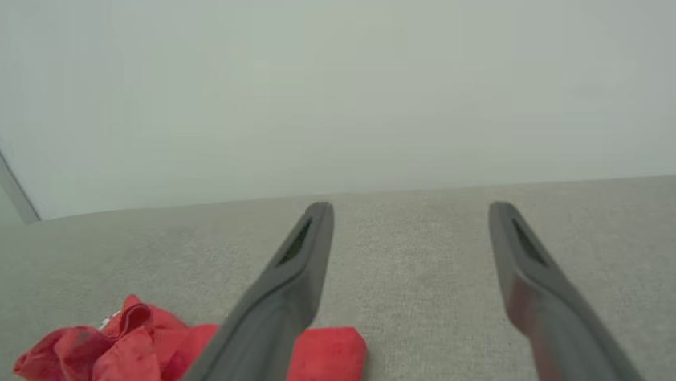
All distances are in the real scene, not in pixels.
Question: How distant is the spot at column 264, row 201 from the spot at column 496, row 79? No need to be exact.
Answer: 393mm

Question: If I'm looking through this camera, how far away is the spot at column 356, row 35? No need to be exact.
Answer: 623mm

Question: What distance separates the spot at column 264, row 201 from the camera? No need to be exact.
Answer: 561mm

Question: What's the range from the camera to the spot at column 518, row 189? No need to be exact.
Answer: 436mm

Question: Depth of the spot at column 395, row 230 from the viewer? No need to be exact.
Answer: 399mm

Question: Along the viewing direction, how far away is the spot at column 496, row 79? No need to be exact.
Answer: 583mm

Question: How far away does the spot at column 88, row 317 sit from the point where this was shot? No need to be exact.
Answer: 377mm

Question: distance from camera to the spot at column 140, row 20? No need to be exact.
Answer: 732mm

